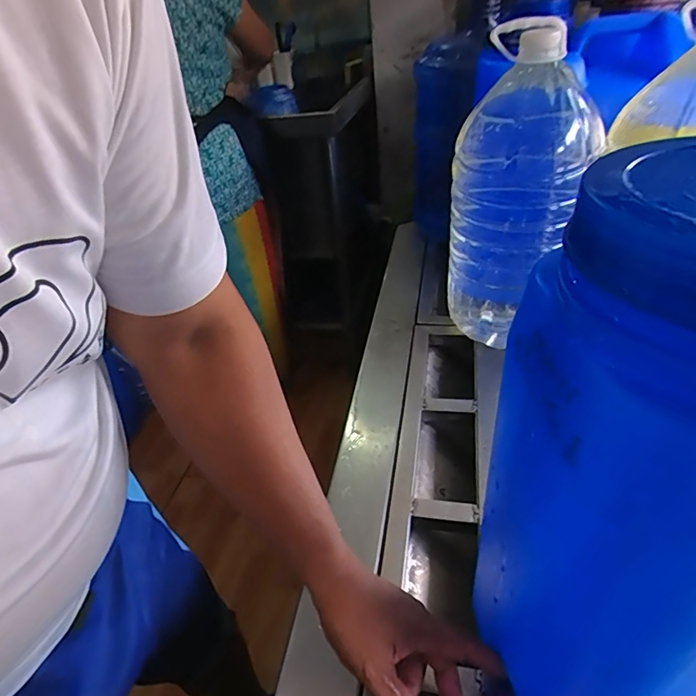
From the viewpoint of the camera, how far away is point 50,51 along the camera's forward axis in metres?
0.180

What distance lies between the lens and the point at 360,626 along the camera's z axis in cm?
34.6

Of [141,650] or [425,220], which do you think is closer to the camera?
[141,650]

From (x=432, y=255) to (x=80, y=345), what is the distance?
3.014 ft

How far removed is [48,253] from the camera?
8.23 inches

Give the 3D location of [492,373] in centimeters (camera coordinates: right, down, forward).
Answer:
(23.3, 4.2, 75.7)

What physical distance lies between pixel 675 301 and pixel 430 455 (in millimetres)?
575

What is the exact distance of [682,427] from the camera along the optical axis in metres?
0.145

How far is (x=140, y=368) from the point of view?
1.148 ft

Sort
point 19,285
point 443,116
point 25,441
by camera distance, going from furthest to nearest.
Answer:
point 443,116 → point 25,441 → point 19,285

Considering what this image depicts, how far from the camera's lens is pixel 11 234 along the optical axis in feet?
0.632

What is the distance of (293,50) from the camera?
190.0 cm

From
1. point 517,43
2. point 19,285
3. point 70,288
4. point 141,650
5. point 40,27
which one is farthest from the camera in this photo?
point 517,43

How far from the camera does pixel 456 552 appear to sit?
23.99 inches

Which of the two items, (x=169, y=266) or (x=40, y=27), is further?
(x=169, y=266)

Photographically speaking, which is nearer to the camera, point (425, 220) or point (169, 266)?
point (169, 266)

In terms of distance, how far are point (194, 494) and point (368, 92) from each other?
1532 mm

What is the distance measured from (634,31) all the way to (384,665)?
39.01 inches

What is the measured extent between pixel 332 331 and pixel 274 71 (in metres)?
1.088

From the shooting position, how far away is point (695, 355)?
5.43 inches

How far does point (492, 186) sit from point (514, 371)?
477 mm

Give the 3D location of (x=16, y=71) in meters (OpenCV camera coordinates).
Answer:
(-0.120, -0.100, 0.172)

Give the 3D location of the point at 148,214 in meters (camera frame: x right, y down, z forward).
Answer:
(-0.108, -0.072, 0.257)
